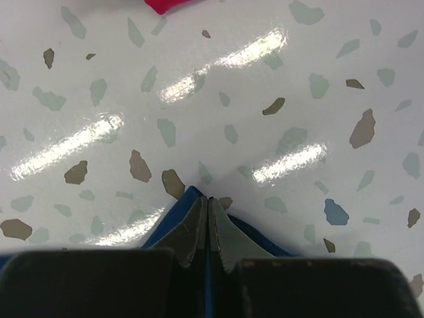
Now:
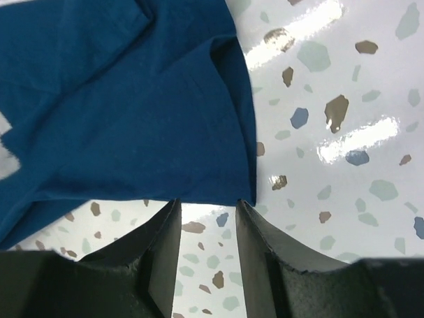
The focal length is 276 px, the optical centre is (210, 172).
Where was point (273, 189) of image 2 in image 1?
out of view
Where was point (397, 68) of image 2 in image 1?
out of view
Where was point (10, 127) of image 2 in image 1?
out of view
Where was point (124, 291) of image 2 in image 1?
on the gripper
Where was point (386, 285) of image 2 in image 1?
on the gripper
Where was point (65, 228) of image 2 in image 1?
out of view
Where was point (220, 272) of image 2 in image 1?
out of view
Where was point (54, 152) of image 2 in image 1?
out of view
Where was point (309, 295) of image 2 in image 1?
on the gripper
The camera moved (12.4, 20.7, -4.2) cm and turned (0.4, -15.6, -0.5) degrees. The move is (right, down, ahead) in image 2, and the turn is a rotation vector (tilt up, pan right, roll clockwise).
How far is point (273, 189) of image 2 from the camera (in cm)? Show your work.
Same point in image 1: out of view, so can't triangulate
Depth by eye ~ 22.6 cm
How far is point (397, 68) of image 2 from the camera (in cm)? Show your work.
Same point in image 1: out of view, so can't triangulate
Depth by eye ~ 17.9 cm
